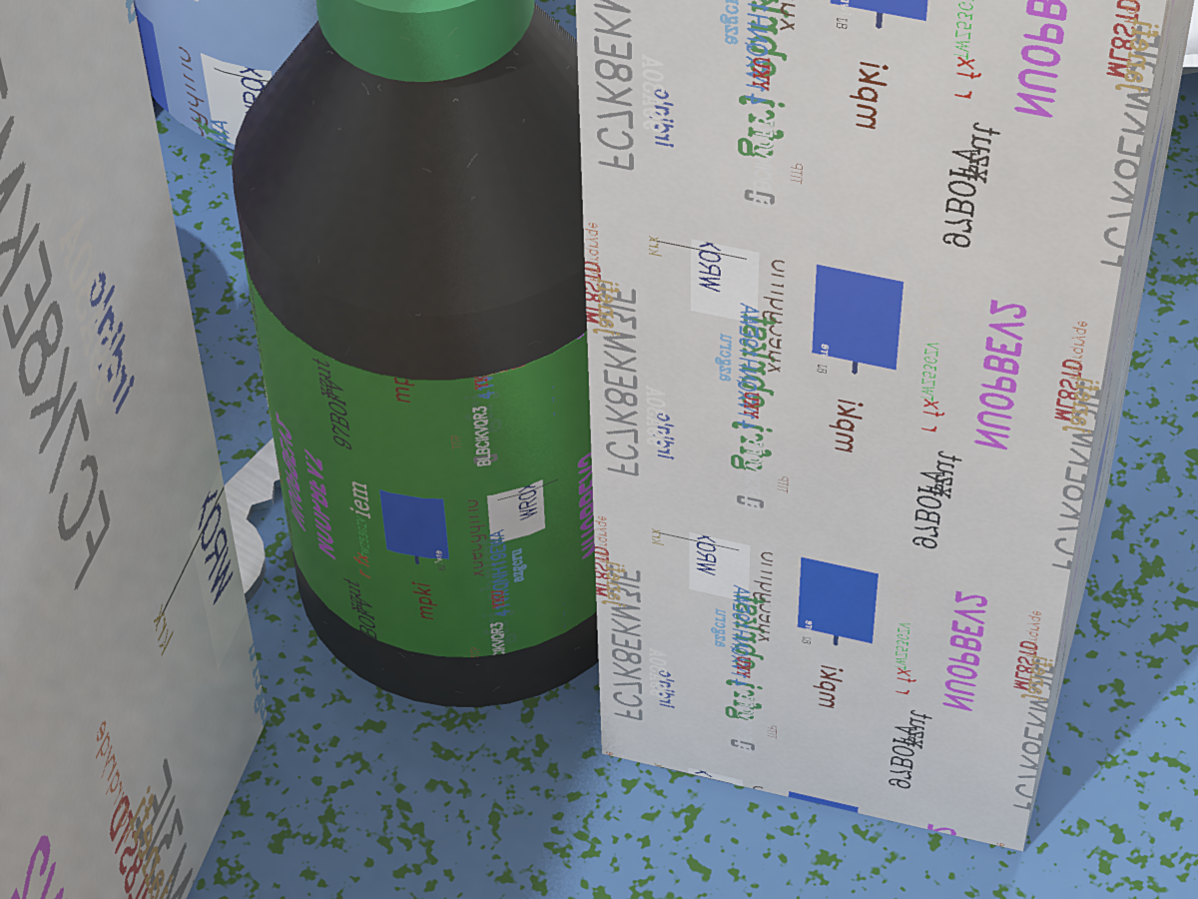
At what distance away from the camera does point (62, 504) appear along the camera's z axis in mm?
413

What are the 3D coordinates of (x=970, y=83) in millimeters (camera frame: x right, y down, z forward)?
(44, -43, 378)

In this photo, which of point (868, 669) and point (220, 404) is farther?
point (220, 404)

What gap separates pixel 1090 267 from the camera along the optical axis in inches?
15.61

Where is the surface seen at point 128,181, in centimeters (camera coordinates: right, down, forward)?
(-6.0, -3.4, 40.8)

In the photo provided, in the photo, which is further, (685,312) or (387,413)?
(387,413)

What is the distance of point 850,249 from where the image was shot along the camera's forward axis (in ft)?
1.33

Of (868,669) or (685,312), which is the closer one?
(685,312)

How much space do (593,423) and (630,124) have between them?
0.06 metres

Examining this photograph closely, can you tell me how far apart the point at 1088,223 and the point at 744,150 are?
43 mm

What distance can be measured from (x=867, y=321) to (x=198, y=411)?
0.330ft

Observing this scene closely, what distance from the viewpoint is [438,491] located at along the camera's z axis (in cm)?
48.0

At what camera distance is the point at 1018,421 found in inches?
16.69

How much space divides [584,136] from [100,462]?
0.08 metres

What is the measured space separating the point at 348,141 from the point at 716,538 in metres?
0.08

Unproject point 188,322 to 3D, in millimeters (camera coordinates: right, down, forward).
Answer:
(-57, -18, 443)

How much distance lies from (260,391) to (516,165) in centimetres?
13.8

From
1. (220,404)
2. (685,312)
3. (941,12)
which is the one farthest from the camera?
(220,404)

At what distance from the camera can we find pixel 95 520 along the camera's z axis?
0.43 meters

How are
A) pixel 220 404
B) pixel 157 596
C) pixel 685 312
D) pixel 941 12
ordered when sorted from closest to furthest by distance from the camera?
pixel 941 12 → pixel 685 312 → pixel 157 596 → pixel 220 404

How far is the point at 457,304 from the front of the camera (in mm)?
447

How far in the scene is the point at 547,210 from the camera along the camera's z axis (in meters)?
0.45

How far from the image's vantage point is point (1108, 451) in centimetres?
50.7
